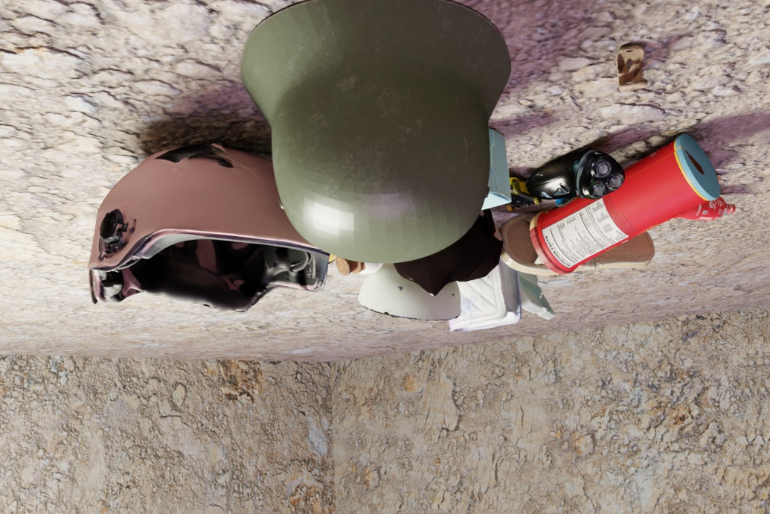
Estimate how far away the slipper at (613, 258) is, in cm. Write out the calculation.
Edge pixels: (499, 231), (653, 257)
Real size parallel to the image plane ≈ 23.4 cm
Size in pixels = √((653 − 499)² + (257 − 231)²) = 156 px
Focal length ≈ 680 px
Depth = focal length × real size / size in pixels = 680 × 23.4 / 156 = 102.0 cm
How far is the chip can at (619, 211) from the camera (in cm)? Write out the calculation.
Edge pixels: (536, 250), (710, 160)
Real size parallel to the image plane ≈ 23.4 cm
Size in pixels = √((710 − 536)² + (250 − 160)²) = 196 px
Depth = focal length × real size / size in pixels = 680 × 23.4 / 196 = 81.2 cm
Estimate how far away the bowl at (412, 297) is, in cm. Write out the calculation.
Edge pixels: (362, 282), (461, 308)
Real size parallel to the image plane ≈ 15.0 cm
Size in pixels = √((461 − 362)² + (308 − 282)²) = 102 px
Depth = focal length × real size / size in pixels = 680 × 15.0 / 102 = 100.0 cm
